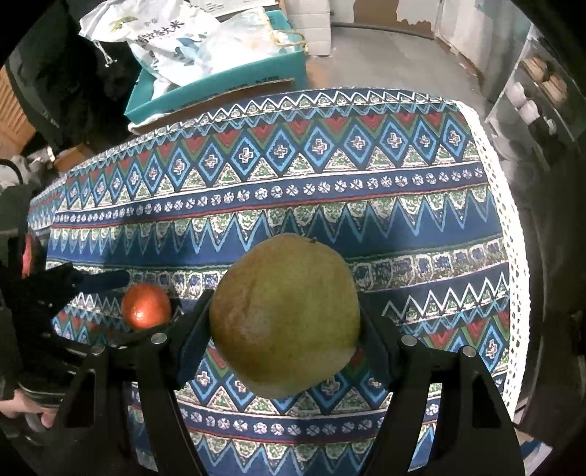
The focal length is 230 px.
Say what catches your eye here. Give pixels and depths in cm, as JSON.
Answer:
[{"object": "large yellow-green pear", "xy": [286, 315], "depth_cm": 7.4}, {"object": "teal box", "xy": [220, 84], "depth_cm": 30.6}]

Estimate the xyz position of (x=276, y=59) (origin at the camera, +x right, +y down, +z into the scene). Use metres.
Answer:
(-0.011, -0.283, 0.278)

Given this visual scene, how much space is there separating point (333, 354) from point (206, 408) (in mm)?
152

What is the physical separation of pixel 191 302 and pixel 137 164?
0.176m

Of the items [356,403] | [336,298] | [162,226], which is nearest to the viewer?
[336,298]

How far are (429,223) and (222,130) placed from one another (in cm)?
21.4

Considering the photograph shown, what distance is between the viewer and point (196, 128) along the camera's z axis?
8.16 inches

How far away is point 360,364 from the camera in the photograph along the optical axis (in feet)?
0.478

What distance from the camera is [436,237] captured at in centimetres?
15.7

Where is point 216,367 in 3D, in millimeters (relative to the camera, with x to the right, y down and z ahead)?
(-56, 110, 162)

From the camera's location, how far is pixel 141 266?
201mm

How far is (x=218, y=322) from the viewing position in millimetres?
89

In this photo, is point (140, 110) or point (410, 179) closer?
point (410, 179)

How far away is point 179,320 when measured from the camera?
8.4 cm

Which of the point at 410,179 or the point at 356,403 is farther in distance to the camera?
the point at 410,179

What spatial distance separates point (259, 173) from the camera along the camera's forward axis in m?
0.203

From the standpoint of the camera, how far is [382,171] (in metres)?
0.183

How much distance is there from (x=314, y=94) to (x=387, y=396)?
0.283 m
